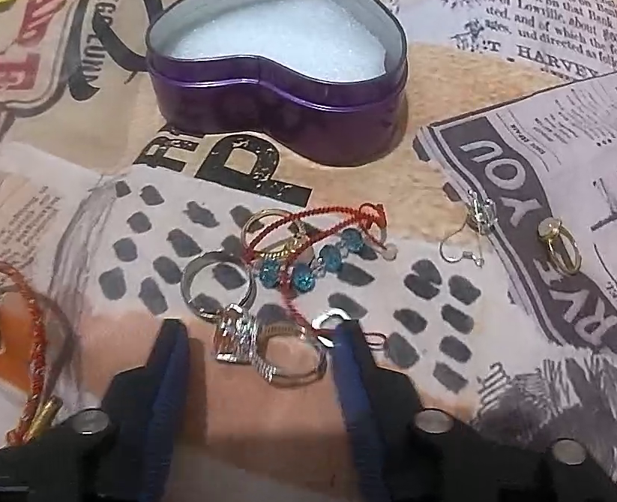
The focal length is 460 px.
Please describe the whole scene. Several rings and a red cord with blue beads lie on a surface printed with newspaper-style text and dark spots. A purple container with a white lining stands behind them. The two dark fingers of a gripper reach in from the bottom of the view.
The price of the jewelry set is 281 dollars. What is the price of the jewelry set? The jewelry set costs 281 dollars.
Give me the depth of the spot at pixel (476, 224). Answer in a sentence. The camera is 0.151 meters from the spot at pixel (476, 224).
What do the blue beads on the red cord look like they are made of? They look like they are made of glass or clear plastic.
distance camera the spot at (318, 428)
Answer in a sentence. The depth is 0.111 meters.
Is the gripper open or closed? The gripper is open, with a gap between its two dark fingers.
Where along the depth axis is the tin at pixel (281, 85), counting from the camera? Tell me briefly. Looks like 0.149 meters.
